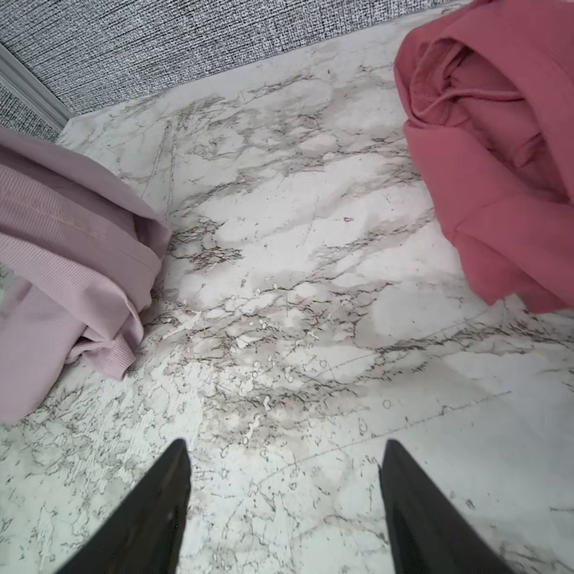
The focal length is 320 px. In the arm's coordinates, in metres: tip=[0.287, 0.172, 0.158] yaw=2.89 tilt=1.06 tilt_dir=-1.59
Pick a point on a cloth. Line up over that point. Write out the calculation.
Cloth: at (569, 104)
Where the gripper would land: (370, 472)
Gap right in the image ≈ 0.144 m
Gap up in the image ≈ 0.153 m
Image right, in the arm's axes = (cos(yaw), sin(yaw)) = (cos(2.89), sin(2.89)) = (-0.969, 0.249)
Image up, in the arm's axes = (-sin(yaw), cos(yaw)) = (-0.249, -0.969)
Move = gap right × image right + gap up × image up = 0.144 × (-0.969, 0.249) + 0.153 × (-0.249, -0.969) = (-0.178, -0.112) m
New position = tip + move = (0.287, 0.172) + (-0.178, -0.112) = (0.109, 0.060) m
Distance to move = √((-0.178)² + (-0.112)²) = 0.210 m
Lined up to begin with (within 0.02 m)? 0.210 ≥ 0.02, so no
